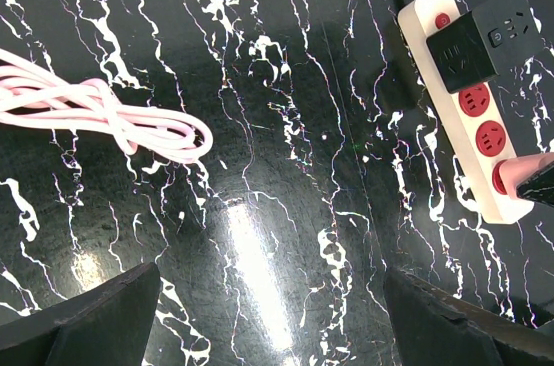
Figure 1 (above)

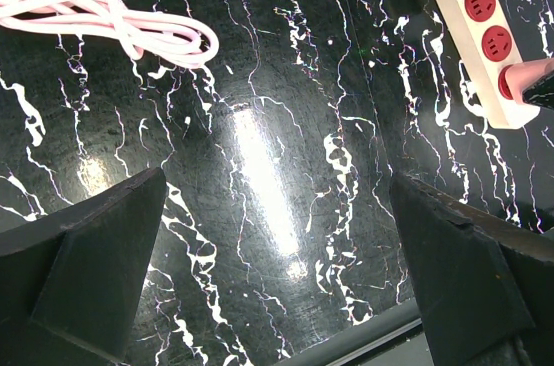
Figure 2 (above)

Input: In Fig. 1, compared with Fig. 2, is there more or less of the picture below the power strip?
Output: less
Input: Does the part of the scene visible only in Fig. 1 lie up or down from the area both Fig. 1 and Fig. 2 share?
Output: up
